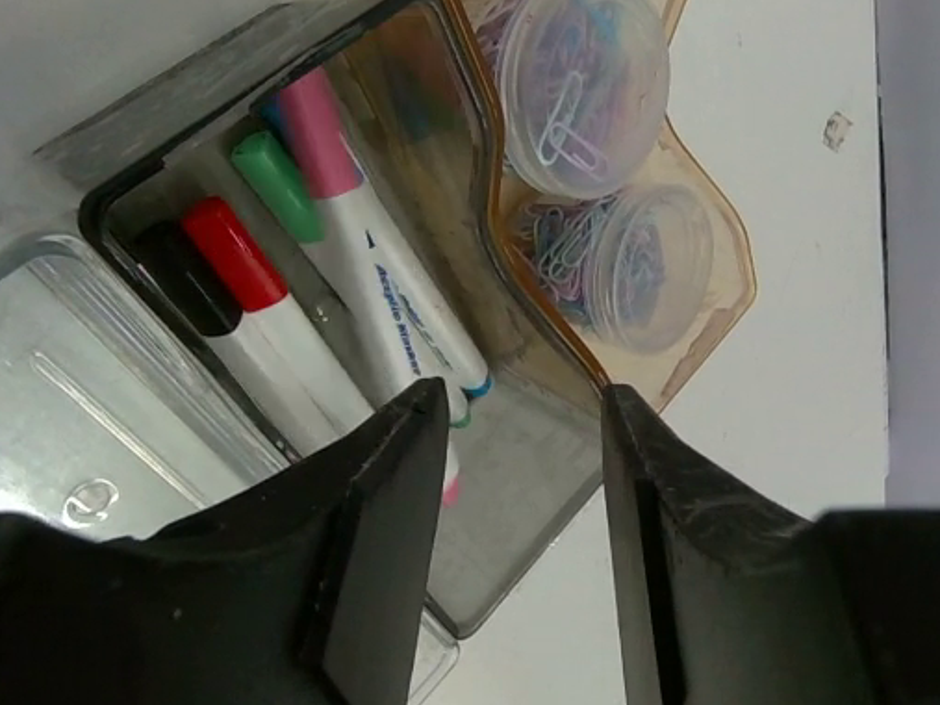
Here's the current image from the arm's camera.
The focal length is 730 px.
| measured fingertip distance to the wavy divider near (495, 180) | 0.06 m. |
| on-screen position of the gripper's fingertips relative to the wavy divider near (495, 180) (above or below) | Below. |
